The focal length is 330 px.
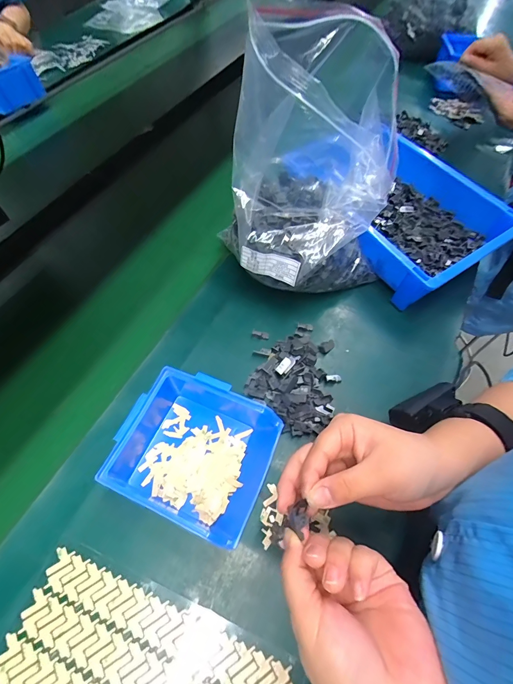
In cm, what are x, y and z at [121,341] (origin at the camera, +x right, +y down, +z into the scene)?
(-23.6, -0.1, 57.0)

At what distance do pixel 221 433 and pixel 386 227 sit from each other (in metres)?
0.396

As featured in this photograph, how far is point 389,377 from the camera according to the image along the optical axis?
0.414 m

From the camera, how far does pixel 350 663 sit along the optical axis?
0.174 meters

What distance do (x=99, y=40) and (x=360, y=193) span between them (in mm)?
1067

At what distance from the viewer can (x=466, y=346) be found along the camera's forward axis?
3.430 ft

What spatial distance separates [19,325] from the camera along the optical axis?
616 mm

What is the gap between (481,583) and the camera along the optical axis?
0.593ft

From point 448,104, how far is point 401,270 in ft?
2.042

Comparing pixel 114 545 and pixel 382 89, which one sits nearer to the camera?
pixel 114 545

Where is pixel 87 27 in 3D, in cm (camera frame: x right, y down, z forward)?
(-52.5, -98.0, 101.9)

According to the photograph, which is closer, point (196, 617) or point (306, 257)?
point (196, 617)

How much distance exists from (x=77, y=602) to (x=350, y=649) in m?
0.249

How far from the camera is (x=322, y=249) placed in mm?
366

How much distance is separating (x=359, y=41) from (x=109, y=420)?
0.458 metres

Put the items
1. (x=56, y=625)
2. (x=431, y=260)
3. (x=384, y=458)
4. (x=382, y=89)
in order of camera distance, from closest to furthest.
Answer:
1. (x=384, y=458)
2. (x=56, y=625)
3. (x=382, y=89)
4. (x=431, y=260)

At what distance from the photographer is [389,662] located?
0.582 ft

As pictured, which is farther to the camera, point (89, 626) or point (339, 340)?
point (339, 340)

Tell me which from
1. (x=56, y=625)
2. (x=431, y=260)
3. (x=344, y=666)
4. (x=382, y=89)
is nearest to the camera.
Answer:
(x=344, y=666)

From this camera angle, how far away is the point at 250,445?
35.7 cm

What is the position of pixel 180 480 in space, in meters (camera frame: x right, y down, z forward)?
(-0.079, 0.143, 0.339)

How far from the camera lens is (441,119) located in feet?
2.384

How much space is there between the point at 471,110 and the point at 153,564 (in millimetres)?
1021
